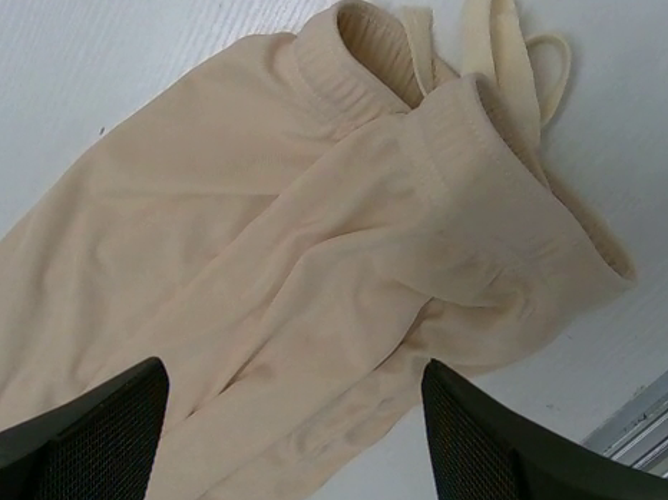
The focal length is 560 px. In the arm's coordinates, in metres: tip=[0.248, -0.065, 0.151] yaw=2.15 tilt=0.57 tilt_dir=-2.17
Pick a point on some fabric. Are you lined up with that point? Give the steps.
Fabric: at (301, 228)
Spot straight below the gripper: (365, 256)
Offset right in the picture ≈ -0.033 m
Offset up in the picture ≈ 0.007 m
Picture right, in the arm's axes = (cos(yaw), sin(yaw)) = (cos(2.15), sin(2.15)) = (-0.547, 0.837)
Picture up, in the arm's axes = (-sin(yaw), cos(yaw)) = (-0.837, -0.547)
Move = offset right * picture right + offset up * picture up = -0.033 * (-0.547, 0.837) + 0.007 * (-0.837, -0.547) = (0.012, -0.031) m
New position = tip + move = (0.248, -0.065) + (0.012, -0.031) = (0.260, -0.096) m
Distance to move = sqrt(0.012^2 + (-0.031)^2) = 0.033 m
Lined up (within 0.02 m)? 0.033 >= 0.02, so no
